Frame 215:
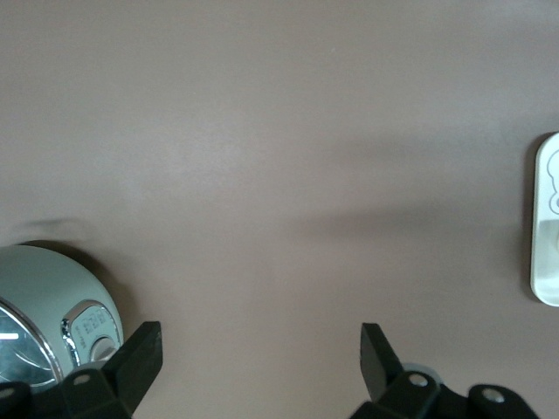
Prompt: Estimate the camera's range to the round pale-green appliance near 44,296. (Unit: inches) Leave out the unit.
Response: 14.4

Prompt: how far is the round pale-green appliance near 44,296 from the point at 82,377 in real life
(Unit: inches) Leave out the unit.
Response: 12.7

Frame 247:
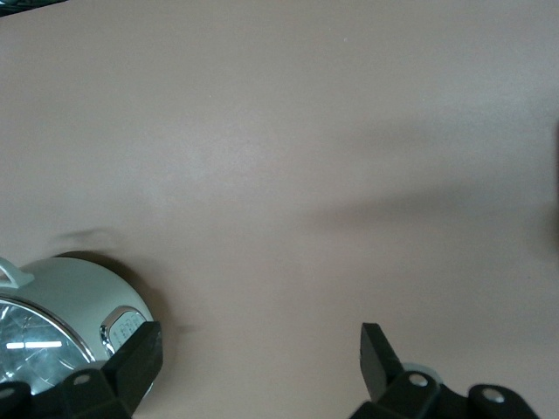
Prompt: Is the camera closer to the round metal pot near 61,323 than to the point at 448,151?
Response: yep

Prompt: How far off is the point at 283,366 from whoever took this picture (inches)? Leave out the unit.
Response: 18.9

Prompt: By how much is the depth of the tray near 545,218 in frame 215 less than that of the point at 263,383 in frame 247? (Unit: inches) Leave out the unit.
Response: 2.7

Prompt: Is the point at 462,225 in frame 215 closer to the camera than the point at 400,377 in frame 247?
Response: nope

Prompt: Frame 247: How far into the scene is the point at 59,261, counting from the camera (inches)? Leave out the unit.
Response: 17.3

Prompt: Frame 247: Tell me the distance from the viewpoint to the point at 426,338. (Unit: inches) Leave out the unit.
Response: 17.8

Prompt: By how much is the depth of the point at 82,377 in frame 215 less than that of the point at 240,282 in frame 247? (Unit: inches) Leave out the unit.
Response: 14.0

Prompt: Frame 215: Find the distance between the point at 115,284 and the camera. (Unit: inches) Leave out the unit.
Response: 18.4

